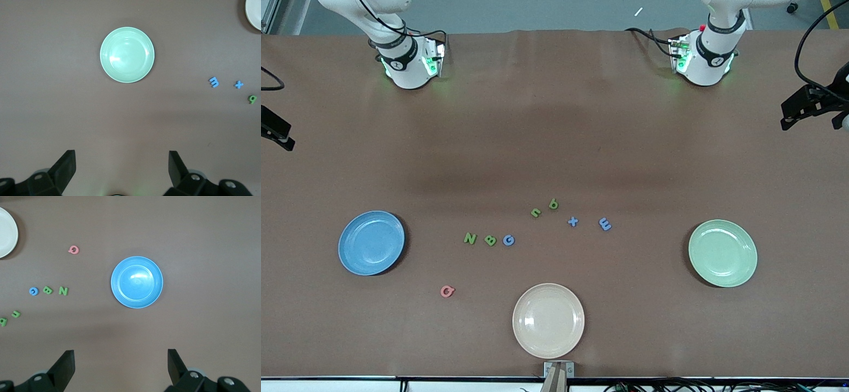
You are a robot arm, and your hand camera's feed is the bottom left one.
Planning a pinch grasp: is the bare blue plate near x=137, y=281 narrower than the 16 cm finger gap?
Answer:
No
